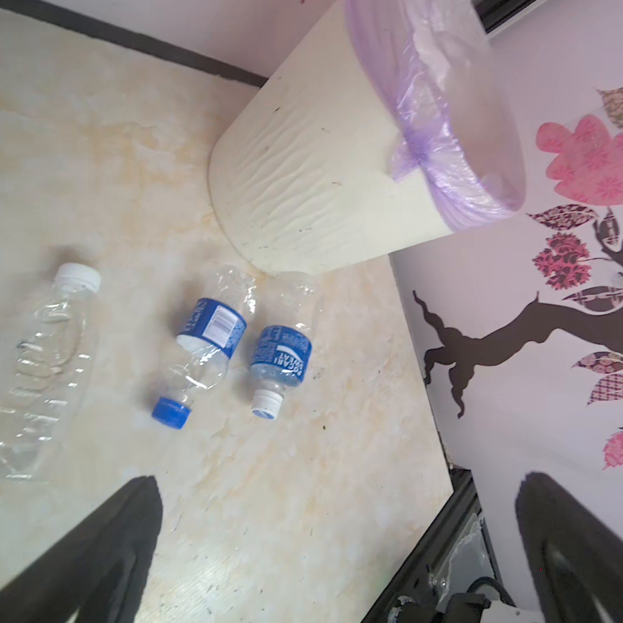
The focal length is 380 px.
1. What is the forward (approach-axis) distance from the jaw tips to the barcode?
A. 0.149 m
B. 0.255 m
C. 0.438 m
B. 0.255 m
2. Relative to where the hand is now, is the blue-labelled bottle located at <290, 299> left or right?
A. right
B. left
B. left
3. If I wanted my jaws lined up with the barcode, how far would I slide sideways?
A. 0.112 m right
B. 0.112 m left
B. 0.112 m left
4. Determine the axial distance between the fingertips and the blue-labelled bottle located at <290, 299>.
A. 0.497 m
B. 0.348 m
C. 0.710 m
B. 0.348 m
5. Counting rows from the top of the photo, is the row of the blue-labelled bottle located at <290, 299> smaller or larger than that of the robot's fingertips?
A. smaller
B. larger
A. smaller
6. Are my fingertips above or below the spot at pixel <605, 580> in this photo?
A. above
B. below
A. above
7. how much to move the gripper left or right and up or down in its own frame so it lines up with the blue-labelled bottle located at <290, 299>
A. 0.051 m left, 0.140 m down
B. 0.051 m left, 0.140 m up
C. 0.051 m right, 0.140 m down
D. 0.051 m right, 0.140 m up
A. 0.051 m left, 0.140 m down
